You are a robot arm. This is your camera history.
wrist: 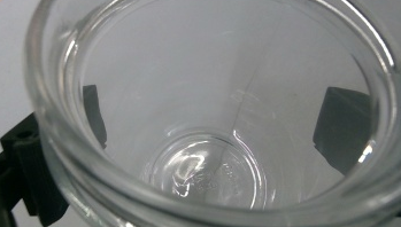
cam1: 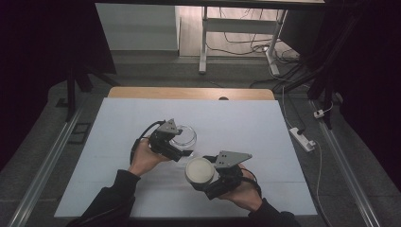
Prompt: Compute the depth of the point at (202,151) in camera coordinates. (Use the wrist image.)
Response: 17.3 cm.

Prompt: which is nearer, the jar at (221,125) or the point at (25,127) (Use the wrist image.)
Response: The point at (25,127).

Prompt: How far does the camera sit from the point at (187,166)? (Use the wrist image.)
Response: 16.8 cm.

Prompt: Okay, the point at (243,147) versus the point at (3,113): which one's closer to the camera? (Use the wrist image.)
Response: The point at (243,147).

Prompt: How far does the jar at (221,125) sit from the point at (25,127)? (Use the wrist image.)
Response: 13.0 cm.

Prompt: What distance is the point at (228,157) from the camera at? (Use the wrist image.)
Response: 17.2 cm.

